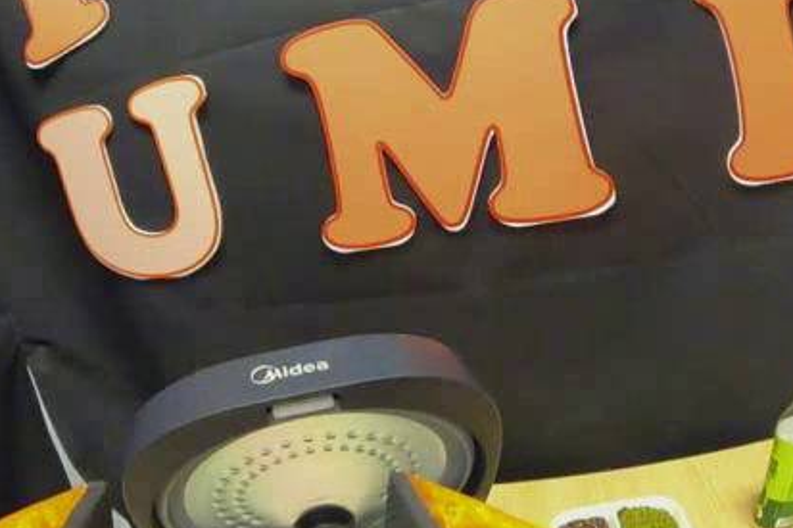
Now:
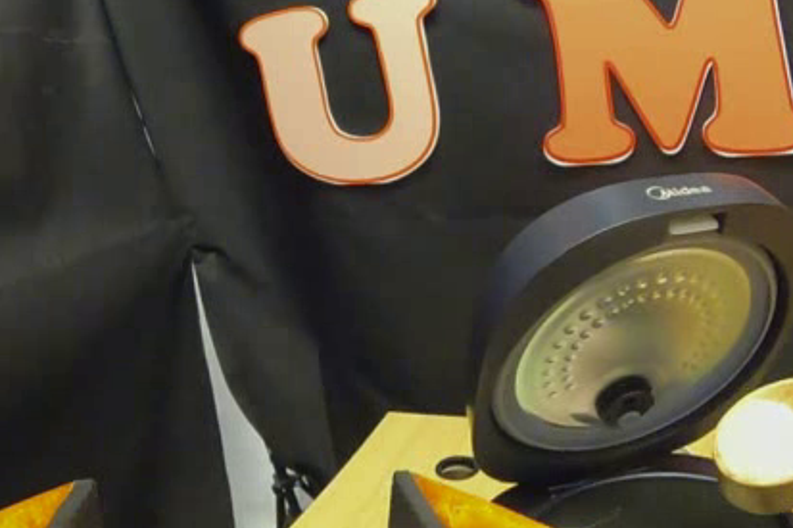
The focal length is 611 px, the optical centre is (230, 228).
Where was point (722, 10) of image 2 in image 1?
[505, 70]
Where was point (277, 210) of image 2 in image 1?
[97, 299]
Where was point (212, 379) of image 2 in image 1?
[59, 458]
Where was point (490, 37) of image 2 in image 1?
[264, 125]
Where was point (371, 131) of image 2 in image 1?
[161, 227]
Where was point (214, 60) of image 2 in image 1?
[22, 156]
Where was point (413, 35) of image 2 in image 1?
[188, 130]
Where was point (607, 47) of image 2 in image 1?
[379, 126]
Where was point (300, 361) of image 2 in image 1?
hidden
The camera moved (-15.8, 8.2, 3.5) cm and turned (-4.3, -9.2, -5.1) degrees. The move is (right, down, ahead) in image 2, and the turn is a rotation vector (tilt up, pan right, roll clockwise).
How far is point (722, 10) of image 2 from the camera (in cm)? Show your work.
Same point in image 1: (505, 70)
Lens distortion: too large to triangulate
Estimated depth ≈ 50.6 cm
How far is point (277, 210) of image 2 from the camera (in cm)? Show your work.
Same point in image 1: (97, 299)
Lens distortion: too large to triangulate
Estimated depth ≈ 103.8 cm
